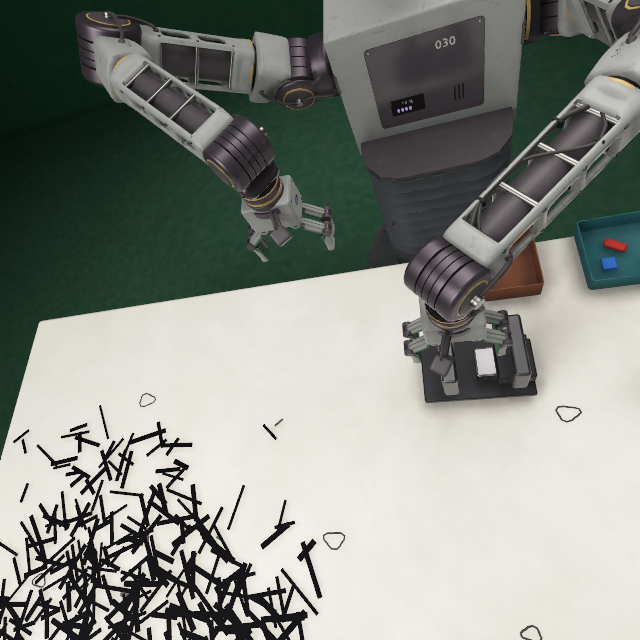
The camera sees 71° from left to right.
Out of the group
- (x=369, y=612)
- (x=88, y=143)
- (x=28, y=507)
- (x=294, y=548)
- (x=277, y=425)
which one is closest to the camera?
(x=369, y=612)

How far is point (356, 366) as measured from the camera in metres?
1.057

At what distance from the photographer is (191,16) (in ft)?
8.798

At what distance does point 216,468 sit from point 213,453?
3.7cm

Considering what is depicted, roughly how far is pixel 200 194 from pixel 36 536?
74.95 inches

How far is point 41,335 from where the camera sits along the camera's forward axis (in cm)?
143.1

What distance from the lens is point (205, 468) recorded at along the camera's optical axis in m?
1.076

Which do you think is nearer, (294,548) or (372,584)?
(372,584)

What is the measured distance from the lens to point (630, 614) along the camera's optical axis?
0.738 m

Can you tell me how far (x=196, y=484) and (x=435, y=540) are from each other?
0.555 m

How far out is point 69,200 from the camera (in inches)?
115.47

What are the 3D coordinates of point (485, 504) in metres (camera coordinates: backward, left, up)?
(-0.864, -0.318, -0.355)

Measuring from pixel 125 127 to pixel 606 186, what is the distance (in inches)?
113.42

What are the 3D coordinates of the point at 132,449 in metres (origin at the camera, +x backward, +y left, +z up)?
(-1.160, 0.484, -0.334)

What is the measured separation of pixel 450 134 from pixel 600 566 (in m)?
0.861

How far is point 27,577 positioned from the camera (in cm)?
110.6

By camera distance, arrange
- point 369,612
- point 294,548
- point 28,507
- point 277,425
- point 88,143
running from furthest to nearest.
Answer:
point 88,143
point 28,507
point 277,425
point 294,548
point 369,612

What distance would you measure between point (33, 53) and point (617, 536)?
380.2 cm

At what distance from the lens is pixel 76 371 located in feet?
4.348

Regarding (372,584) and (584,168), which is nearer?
(584,168)

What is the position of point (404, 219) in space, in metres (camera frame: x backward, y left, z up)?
(-1.097, -0.206, 0.245)

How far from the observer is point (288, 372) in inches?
43.57

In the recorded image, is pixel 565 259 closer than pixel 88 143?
Yes
